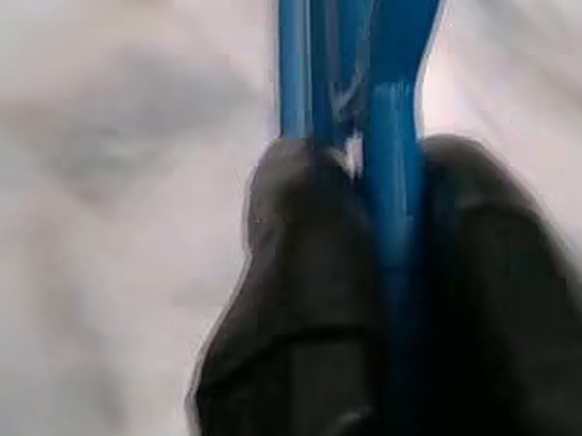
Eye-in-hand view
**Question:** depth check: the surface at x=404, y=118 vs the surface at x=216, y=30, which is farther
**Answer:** surface at x=216, y=30

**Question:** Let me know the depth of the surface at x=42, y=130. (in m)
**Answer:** 0.821

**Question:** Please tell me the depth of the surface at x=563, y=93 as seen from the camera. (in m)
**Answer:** 0.864

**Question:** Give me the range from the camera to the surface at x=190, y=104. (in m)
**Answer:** 0.833

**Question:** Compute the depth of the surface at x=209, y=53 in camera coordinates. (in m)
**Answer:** 0.847

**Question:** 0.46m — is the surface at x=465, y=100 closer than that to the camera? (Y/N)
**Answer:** N.

